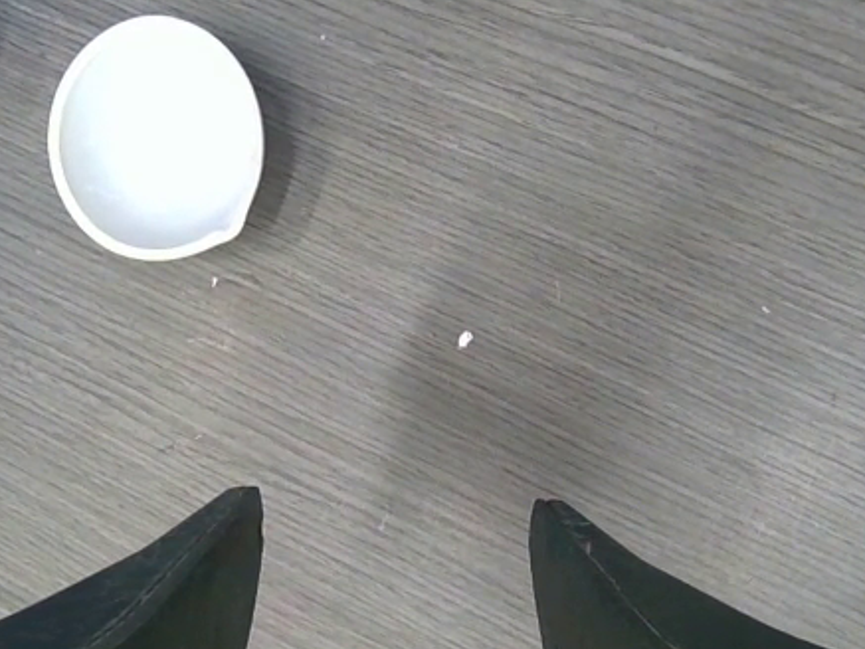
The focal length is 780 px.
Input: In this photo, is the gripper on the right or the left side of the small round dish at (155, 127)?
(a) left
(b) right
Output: (b) right
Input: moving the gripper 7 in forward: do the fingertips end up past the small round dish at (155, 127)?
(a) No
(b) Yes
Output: (b) Yes
